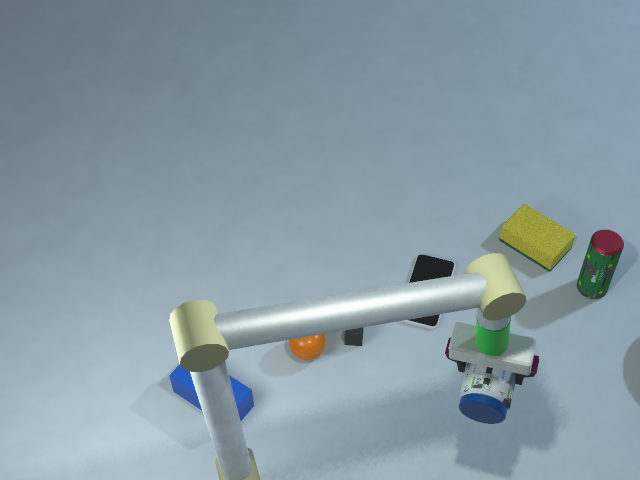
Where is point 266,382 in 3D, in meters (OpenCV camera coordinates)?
(-0.087, 0.232, 1.635)

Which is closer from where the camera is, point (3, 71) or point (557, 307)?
point (557, 307)

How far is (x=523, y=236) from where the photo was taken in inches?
69.14

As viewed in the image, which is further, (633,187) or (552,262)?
(633,187)

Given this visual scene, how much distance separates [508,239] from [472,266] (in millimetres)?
605

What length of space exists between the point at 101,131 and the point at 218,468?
83.7cm

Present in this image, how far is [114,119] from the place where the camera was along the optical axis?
200.5 centimetres

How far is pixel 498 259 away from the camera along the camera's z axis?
46.86 inches

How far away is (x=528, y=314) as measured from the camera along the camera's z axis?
1705 mm

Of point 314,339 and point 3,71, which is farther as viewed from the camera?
point 3,71

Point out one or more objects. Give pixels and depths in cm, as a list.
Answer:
- sponge [536,237]: 175.4 cm

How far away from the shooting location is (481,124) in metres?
1.977

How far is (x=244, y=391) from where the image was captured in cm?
156.5

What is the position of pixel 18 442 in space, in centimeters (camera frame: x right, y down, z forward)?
(-47.4, 31.8, 157.9)

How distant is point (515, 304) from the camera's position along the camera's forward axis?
1182 mm

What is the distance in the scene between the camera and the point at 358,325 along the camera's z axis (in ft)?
3.755

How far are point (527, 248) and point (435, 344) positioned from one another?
0.815ft

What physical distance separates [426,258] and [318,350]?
0.280 meters
